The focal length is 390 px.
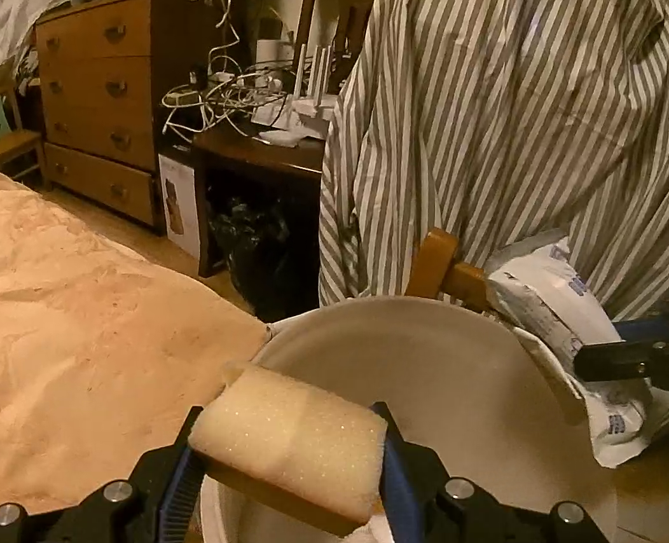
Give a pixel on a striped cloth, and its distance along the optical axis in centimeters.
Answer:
[540, 93], 52.6 centimeters

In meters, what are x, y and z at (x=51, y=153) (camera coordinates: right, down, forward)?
(-1.188, -0.560, 1.301)

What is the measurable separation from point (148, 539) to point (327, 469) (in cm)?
4.5

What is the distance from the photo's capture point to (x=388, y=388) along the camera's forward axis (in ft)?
1.01

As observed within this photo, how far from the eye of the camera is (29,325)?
22.3cm

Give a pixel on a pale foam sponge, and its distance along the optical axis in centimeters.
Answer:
(289,443), 8.8 centimeters

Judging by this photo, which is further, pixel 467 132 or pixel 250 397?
pixel 467 132

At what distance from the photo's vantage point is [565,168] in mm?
557

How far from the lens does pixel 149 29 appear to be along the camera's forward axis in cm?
82.0

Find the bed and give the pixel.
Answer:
[0,348]

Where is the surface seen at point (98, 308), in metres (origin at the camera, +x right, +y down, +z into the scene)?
(-0.174, 0.024, 0.250)

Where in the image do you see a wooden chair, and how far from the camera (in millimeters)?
(445, 271), 367 millimeters

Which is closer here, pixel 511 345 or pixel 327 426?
pixel 327 426

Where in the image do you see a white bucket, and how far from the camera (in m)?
(413, 335), 0.286 m

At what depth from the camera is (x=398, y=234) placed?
0.67m

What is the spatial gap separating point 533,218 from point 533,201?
0.098ft

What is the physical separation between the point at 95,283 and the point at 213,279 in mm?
851

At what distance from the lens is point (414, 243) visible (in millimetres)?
670

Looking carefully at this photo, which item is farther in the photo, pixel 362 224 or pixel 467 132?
pixel 362 224

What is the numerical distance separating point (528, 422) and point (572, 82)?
0.54 metres

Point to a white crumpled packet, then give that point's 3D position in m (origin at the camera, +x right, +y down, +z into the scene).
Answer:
[553,309], at (0.112, 0.016, 0.175)

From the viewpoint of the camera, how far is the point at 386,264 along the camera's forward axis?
70.4cm

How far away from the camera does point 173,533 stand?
6.3 cm
